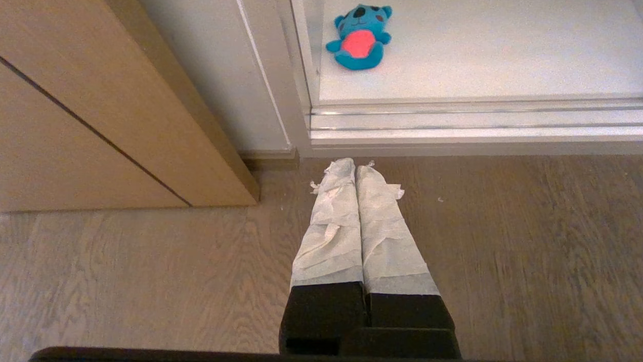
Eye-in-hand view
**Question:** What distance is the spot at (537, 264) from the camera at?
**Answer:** ~655 mm

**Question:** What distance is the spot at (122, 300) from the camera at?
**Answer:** ~695 mm

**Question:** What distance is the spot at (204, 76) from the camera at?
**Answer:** ~526 mm

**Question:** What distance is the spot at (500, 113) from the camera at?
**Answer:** ~724 mm

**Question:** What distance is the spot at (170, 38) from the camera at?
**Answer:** ~459 mm

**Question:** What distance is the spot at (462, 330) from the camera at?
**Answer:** ~616 mm

